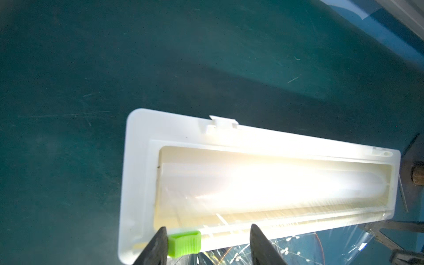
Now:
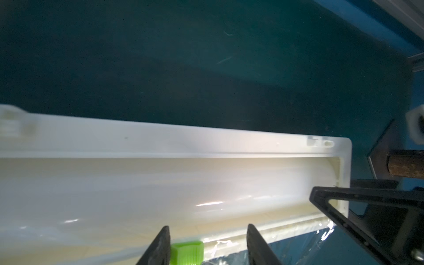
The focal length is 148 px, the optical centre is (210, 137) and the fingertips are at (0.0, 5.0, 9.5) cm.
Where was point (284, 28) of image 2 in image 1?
[337, 53]
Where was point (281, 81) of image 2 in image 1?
[332, 97]
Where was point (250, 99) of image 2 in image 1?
[308, 112]
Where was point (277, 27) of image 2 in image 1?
[332, 52]
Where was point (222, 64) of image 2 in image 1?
[290, 83]
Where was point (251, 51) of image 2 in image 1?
[311, 72]
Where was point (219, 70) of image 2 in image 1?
[288, 88]
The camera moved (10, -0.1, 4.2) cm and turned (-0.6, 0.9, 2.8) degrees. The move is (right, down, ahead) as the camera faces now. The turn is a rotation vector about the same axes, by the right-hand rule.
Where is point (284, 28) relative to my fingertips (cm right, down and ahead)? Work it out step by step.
In image 1: (337, 53)
Lens distortion: small
Without the rotation = (337, 53) rotated by (0.6, -0.9, -2.8) degrees = (330, 46)
Shift in x = 330 - 284 = 46 px
Pixels from centre = 330 - 210 = 120 px
Depth = (focal length × move right - pixels from centre × move ahead) / shift = (148 × 10 - 120 × 4.2) / 46 = (1480 - 504) / 46 = 976 / 46 = 21.2 cm
Right of the camera ≈ 10.7 cm
Down from the camera ≈ -14.7 cm
From the fingertips = (right, down, depth) - fingertips = (10.7, -14.7, 21.2) - (0.0, 5.0, 9.5) = (10.7, -19.7, 11.7) cm
Between the fingers? no
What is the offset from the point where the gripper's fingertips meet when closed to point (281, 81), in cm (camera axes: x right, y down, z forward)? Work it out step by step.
In image 1: (332, 97)
Lens distortion: small
Without the rotation = (332, 97) rotated by (0.6, -0.9, -2.8) degrees = (326, 90)
Shift in x = 326 - 281 = 45 px
Pixels from centre = 326 - 210 = 116 px
Depth = (focal length × move right - pixels from centre × move ahead) / shift = (148 × 10 - 116 × 4.2) / 45 = (1480 - 487.2) / 45 = 992.8 / 45 = 22.1 cm
Right of the camera ≈ 10.6 cm
Down from the camera ≈ -7.9 cm
From the fingertips = (right, down, depth) - fingertips = (10.6, -7.9, 22.1) - (0.0, 5.0, 9.5) = (10.6, -12.9, 12.6) cm
Between the fingers? no
